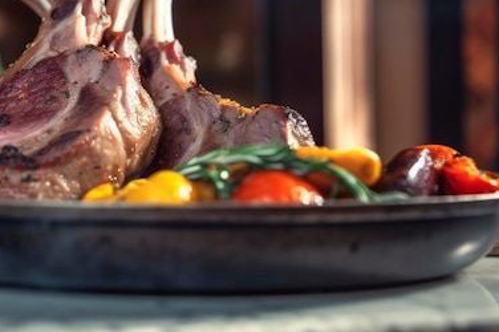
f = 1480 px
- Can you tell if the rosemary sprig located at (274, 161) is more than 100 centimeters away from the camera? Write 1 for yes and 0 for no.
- 0
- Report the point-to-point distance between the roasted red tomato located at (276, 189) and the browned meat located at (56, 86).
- 13.4 centimeters
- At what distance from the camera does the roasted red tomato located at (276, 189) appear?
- 59.6 centimeters
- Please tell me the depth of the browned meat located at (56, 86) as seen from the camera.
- 68.4 centimeters
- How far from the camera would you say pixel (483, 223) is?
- 60.7 centimeters
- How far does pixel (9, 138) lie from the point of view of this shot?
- 66.4 centimeters
